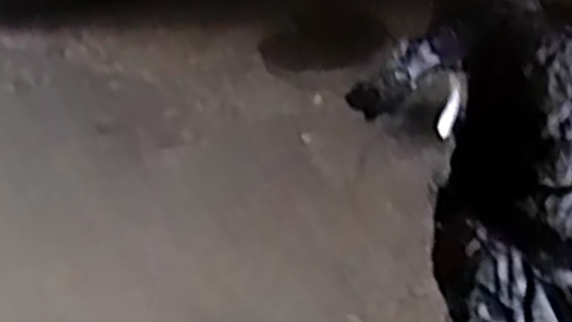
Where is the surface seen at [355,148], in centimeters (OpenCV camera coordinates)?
(6.7, -1.2, 93.6)

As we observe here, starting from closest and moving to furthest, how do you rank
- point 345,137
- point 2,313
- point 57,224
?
point 2,313
point 57,224
point 345,137

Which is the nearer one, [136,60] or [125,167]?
[125,167]

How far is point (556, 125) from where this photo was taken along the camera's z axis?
92.4cm

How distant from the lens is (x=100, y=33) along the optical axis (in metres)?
1.057

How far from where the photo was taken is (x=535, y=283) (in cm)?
78.5

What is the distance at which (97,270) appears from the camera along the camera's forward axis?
805mm

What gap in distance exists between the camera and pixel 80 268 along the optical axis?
0.805 metres

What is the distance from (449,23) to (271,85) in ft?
0.692

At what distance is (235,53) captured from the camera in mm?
1058

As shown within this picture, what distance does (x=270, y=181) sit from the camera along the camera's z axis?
900mm

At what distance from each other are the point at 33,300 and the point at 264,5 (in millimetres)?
482

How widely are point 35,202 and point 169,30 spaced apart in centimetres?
29.2

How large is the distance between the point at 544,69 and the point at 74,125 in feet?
1.487

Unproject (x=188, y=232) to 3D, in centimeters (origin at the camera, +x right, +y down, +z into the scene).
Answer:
(-8.3, 6.2, 84.4)

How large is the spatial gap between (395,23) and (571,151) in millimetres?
267

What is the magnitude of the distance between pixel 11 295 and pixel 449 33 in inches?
17.19

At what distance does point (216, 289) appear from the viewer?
2.626 feet

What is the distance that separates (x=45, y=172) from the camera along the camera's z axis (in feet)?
2.919

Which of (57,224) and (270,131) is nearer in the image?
(57,224)

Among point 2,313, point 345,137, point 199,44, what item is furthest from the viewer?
point 199,44

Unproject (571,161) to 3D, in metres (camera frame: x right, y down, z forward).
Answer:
(0.265, 0.001, 0.894)

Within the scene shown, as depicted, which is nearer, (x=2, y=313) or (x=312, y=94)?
(x=2, y=313)
